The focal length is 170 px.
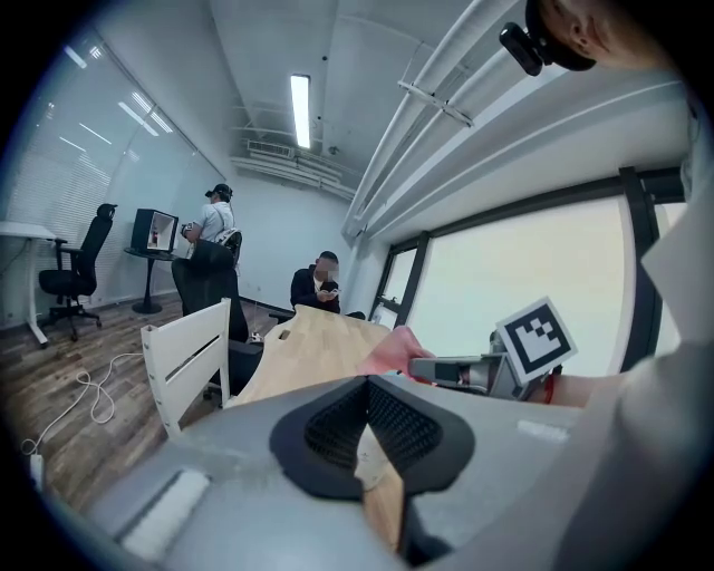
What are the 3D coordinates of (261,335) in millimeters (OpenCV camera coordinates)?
(-1349, 626, 2046)

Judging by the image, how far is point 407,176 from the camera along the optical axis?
3.943ft

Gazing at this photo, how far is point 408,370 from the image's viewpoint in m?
0.223

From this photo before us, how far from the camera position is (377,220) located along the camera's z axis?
7.593ft

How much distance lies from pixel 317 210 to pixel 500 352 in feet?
12.477

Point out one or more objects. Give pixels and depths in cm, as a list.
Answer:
- cloth (391,350): 24.2 cm

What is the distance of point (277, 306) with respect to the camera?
330.7 centimetres

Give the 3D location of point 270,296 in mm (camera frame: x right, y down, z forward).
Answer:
(-1888, 145, 3258)

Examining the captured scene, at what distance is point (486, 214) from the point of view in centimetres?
95.8

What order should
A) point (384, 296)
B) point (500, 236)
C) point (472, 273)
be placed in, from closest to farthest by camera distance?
point (500, 236) < point (472, 273) < point (384, 296)

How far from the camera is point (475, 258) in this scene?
108.3 cm

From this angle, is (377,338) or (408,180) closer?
(377,338)

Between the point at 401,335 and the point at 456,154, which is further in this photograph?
the point at 456,154

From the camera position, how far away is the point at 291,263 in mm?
3309

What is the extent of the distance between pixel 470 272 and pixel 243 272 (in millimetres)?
3790

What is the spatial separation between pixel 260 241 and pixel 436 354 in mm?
3603

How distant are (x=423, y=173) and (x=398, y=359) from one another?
4.777 ft

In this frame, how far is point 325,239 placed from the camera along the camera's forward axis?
343.0cm
